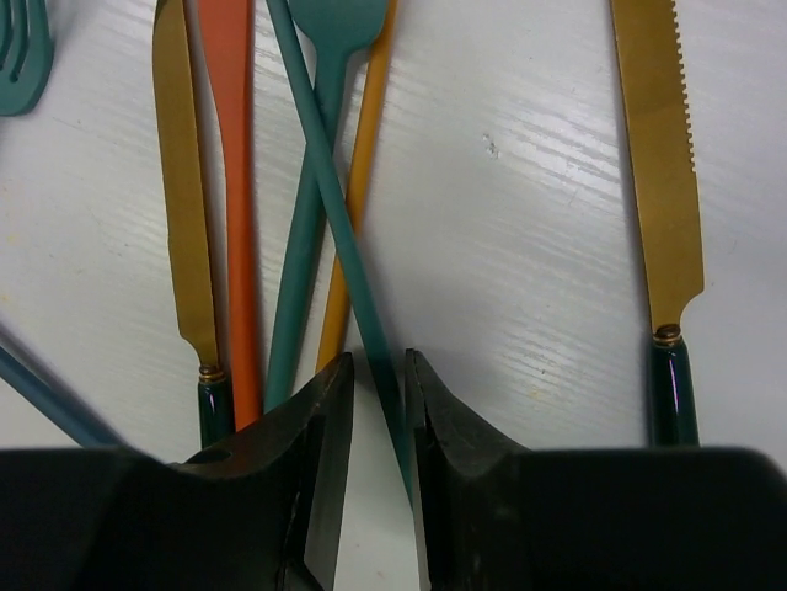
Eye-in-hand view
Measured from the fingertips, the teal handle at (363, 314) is 1.7 cm away.
